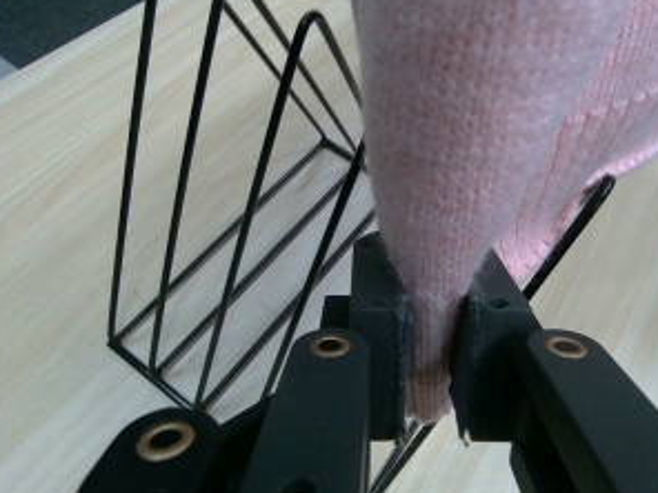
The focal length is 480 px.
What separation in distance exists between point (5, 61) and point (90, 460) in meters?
1.480

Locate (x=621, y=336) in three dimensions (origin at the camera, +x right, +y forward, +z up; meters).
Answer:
(0.181, 0.282, -0.056)

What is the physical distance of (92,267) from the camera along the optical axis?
0.300m

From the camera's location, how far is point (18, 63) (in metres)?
1.391

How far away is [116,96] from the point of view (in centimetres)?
37.1

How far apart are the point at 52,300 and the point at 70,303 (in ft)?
0.033

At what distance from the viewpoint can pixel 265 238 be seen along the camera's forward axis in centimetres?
31.2

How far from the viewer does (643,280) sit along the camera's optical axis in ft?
0.990

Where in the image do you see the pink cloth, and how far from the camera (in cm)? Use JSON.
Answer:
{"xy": [483, 116], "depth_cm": 5.7}

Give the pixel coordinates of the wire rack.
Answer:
[227,183]

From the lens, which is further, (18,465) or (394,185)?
(18,465)

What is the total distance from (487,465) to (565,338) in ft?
0.681

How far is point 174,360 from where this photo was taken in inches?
10.68

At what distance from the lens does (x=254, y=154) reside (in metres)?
0.346

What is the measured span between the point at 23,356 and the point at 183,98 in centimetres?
20.4

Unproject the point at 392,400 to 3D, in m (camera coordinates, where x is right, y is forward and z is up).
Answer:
(0.011, 0.082, -0.026)

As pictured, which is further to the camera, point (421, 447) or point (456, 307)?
point (421, 447)

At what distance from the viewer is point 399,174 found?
6.9 cm

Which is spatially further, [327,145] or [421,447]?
[327,145]
